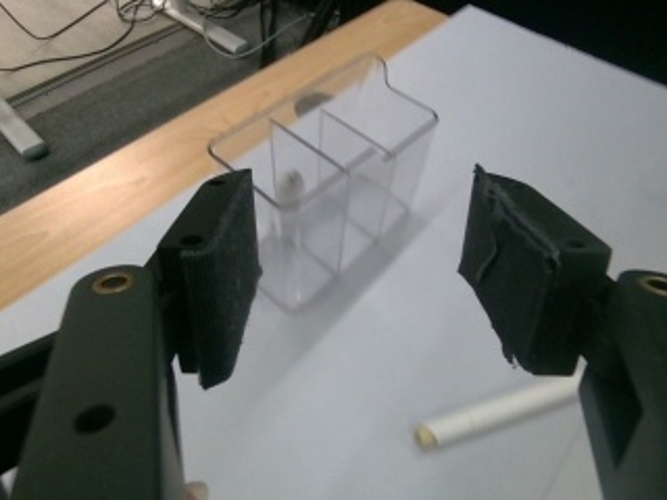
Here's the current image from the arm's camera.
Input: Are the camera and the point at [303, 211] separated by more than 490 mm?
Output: No.
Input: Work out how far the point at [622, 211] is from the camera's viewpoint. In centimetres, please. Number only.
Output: 34.9
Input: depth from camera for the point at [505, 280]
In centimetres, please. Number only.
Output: 9.9
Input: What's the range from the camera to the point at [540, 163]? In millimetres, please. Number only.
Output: 378
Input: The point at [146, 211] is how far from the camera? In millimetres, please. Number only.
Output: 353
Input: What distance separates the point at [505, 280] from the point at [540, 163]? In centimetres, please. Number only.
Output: 32.1
